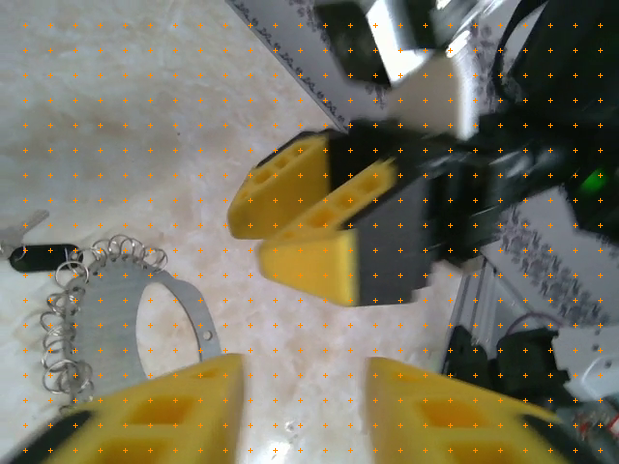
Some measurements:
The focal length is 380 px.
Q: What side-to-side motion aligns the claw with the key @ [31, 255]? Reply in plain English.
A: It's 21.2 cm to the left.
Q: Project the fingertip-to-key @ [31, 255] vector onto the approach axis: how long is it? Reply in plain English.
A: Around 18.3 cm forward.
